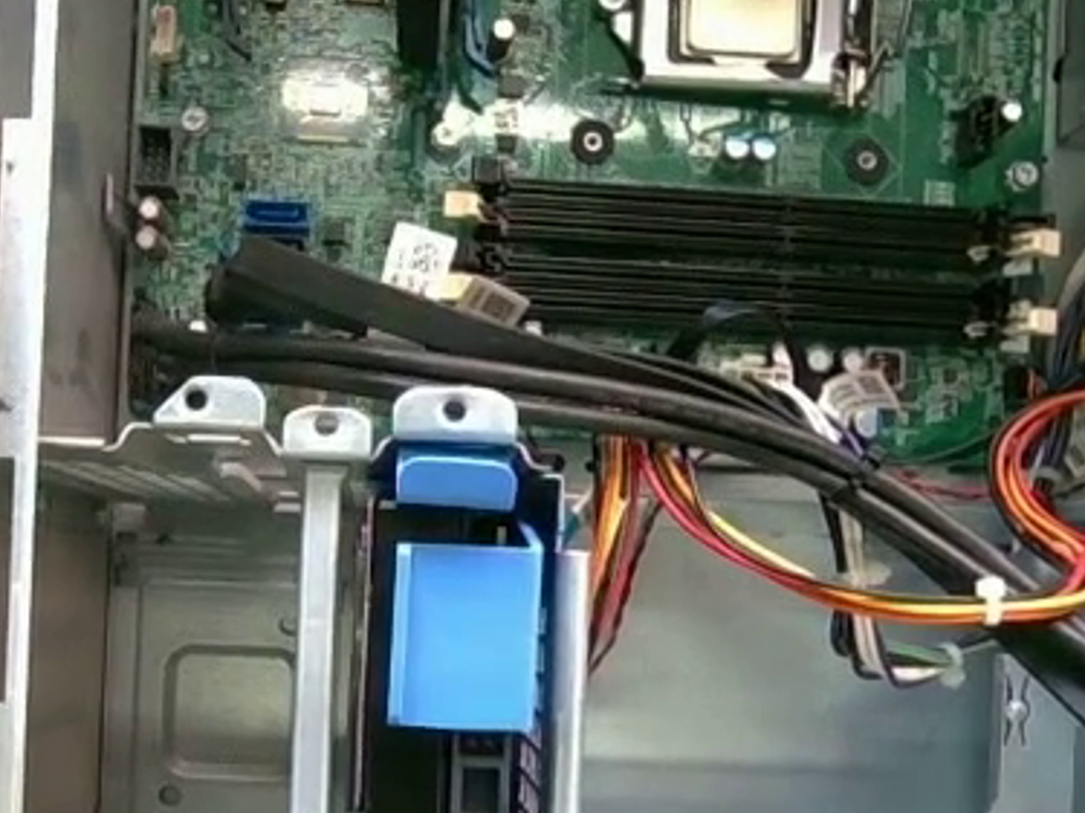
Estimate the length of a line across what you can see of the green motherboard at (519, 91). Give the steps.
True span ≈ 24.6 cm
Edge pixels: (143, 91), (1045, 91)
Span in pixels = 1045 - 143 = 902 px
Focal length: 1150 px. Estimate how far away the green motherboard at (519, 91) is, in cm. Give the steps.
Distance = focal length · true span / span in pixels = 1150 · 24.6 / 902 = 31.4 cm
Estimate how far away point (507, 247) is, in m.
0.298
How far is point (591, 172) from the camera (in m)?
0.304
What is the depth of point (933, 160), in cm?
31.0
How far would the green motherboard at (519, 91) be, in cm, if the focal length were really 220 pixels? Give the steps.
Distance = focal length · true span / span in pixels = 220 · 24.6 / 902 = 6.0 cm
